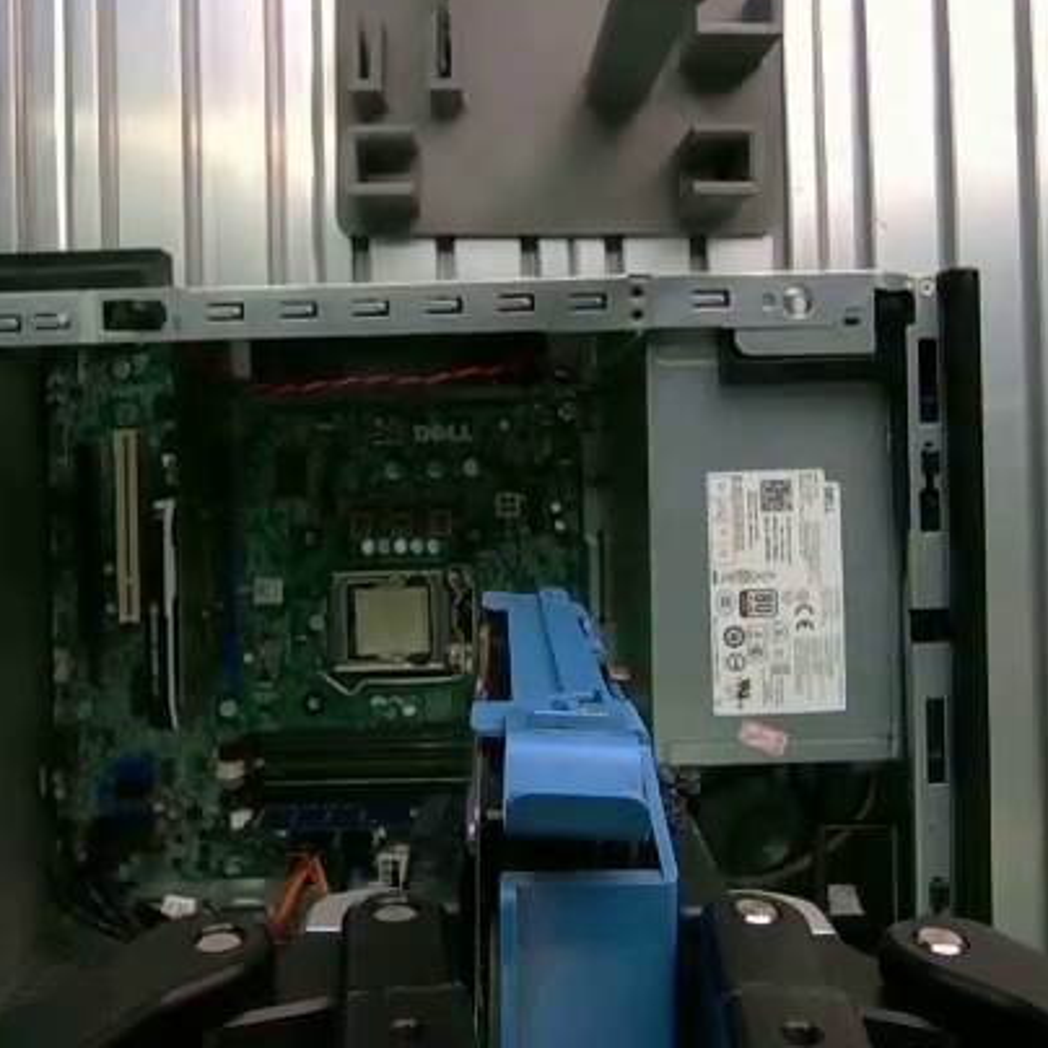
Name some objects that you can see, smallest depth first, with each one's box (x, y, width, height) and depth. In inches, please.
cpu processor: [332, 571, 117, 103], 18.2 in
green motherboard: [47, 345, 539, 550], 18.3 in

